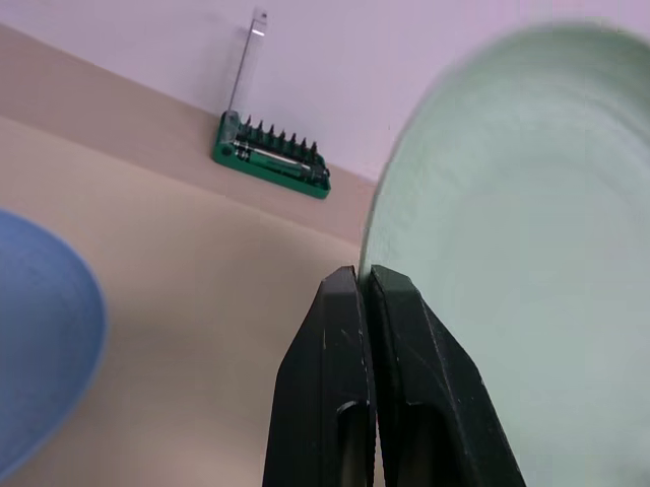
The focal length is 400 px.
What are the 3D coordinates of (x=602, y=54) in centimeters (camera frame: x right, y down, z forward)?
(9.6, -6.7, 13.7)

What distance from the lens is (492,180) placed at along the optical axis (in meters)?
0.134

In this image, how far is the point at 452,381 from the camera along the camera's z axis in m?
0.064

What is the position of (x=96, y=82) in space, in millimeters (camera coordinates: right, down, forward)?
(-277, -199, 481)

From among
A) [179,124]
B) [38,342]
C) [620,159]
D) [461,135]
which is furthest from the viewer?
[179,124]

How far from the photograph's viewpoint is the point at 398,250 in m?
0.115

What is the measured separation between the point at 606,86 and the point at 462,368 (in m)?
0.138

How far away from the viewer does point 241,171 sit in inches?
19.12

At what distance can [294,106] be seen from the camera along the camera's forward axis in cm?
55.7

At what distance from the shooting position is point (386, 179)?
0.361ft

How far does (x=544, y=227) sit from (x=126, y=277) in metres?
0.263

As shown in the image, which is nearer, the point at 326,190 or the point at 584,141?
the point at 584,141

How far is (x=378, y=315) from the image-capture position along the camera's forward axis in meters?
0.079

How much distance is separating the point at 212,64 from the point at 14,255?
36.4 centimetres

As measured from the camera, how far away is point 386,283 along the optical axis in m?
0.083

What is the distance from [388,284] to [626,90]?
0.444 feet

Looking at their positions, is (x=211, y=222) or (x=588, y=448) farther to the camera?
(x=211, y=222)

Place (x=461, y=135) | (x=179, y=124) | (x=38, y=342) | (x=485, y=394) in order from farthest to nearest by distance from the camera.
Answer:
(x=179, y=124)
(x=38, y=342)
(x=461, y=135)
(x=485, y=394)

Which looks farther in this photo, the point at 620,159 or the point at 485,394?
the point at 620,159

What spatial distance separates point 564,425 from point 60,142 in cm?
42.9

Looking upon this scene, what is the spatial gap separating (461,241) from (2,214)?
10.99 inches

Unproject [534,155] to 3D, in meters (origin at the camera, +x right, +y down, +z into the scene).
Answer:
(0.074, -0.032, 0.141)

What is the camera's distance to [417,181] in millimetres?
118
